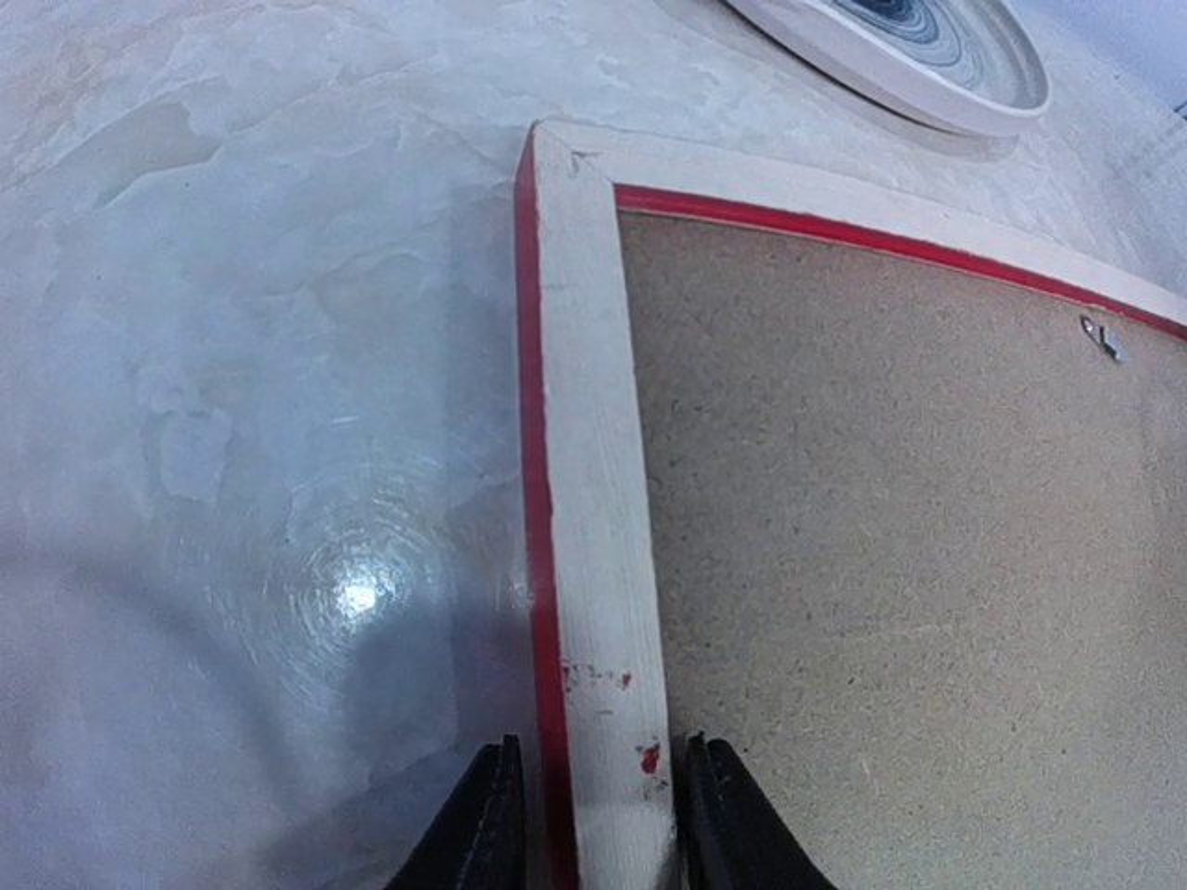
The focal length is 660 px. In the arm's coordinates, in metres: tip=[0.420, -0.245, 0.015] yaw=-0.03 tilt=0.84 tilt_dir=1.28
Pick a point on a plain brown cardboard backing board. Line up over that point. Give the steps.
Plain brown cardboard backing board: at (917, 492)
Going straight down, the gripper lands at: (602, 770)
Error right in the picture: about 0.070 m
Error up in the picture: about 0.048 m
Picture right, in the arm's axes = (cos(yaw), sin(yaw)) = (cos(-0.03), sin(-0.03)) = (1.000, -0.030)
Picture up, in the arm's axes = (-sin(yaw), cos(yaw)) = (0.030, 1.000)
Move = error right * picture right + error up * picture up = 0.070 * (1.000, -0.030) + 0.048 * (0.030, 1.000) = (0.071, 0.046) m
New position = tip + move = (0.420, -0.245) + (0.071, 0.046) = (0.491, -0.199) m
Length of the move = sqrt(0.071^2 + 0.046^2) = 0.085 m
Lined up before the move (within 0.02 m)? 0.085 >= 0.02, so no
